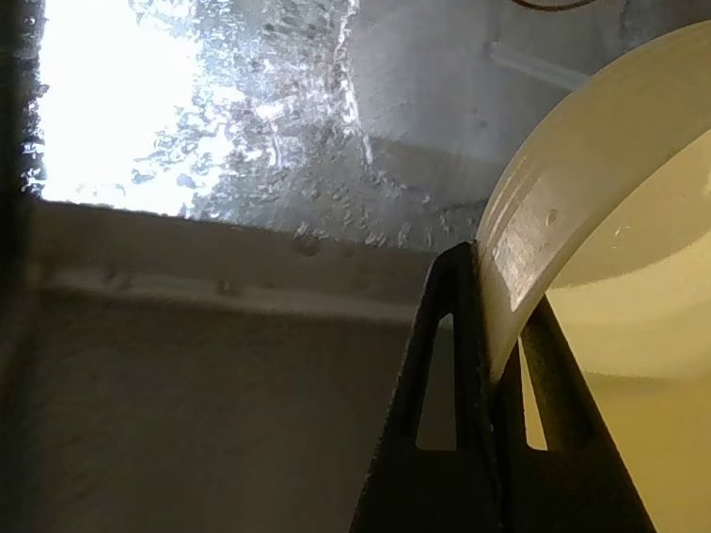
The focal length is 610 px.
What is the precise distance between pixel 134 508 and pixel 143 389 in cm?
6.7

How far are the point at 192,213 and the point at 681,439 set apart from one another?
28.3 cm

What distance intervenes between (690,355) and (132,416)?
247mm

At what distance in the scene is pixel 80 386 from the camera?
0.304 metres

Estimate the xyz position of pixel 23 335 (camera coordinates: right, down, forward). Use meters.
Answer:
(-0.165, 0.035, 0.319)

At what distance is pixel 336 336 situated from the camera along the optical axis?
0.390m

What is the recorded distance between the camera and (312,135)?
1.163ft

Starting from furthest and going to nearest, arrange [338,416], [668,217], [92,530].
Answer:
[338,416] → [92,530] → [668,217]

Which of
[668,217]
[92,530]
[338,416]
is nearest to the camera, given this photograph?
[668,217]

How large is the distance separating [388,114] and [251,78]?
7.9cm

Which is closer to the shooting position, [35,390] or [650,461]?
[650,461]

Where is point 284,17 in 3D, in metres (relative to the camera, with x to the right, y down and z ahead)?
(-0.035, -0.127, 0.322)

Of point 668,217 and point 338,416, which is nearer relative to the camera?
point 668,217

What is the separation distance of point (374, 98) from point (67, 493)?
0.248 metres

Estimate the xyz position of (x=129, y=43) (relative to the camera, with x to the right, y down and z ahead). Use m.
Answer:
(-0.109, -0.108, 0.313)

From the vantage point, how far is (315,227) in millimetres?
382

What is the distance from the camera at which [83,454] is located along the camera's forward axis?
10.83 inches

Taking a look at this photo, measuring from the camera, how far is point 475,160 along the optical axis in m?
0.384

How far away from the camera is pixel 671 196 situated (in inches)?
5.86

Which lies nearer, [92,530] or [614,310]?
[614,310]

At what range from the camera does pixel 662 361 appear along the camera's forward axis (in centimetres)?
16.4

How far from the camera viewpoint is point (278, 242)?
0.381m

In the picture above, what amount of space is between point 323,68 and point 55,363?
0.204 m
